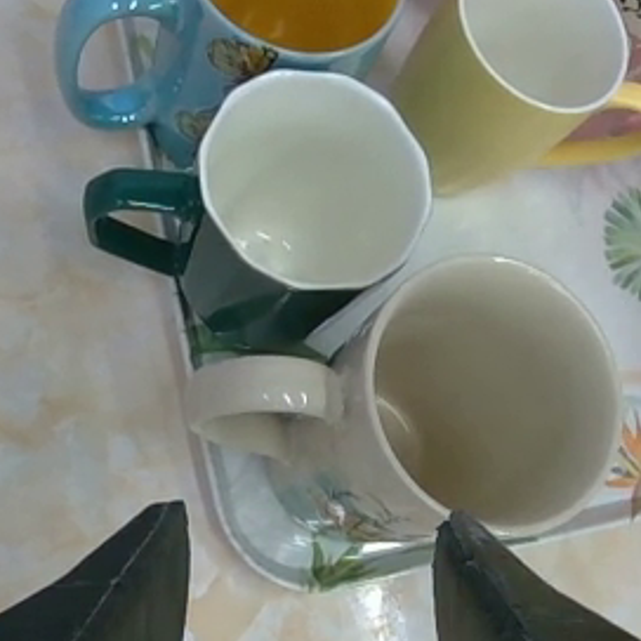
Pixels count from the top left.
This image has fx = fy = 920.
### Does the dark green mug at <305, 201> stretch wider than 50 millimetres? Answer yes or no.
Yes.

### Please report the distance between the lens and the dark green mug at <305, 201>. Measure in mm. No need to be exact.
Approx. 346 millimetres.

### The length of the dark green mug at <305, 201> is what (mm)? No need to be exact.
Approx. 109 millimetres.

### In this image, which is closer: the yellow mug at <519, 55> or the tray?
The yellow mug.

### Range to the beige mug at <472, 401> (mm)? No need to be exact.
Approx. 368 millimetres.

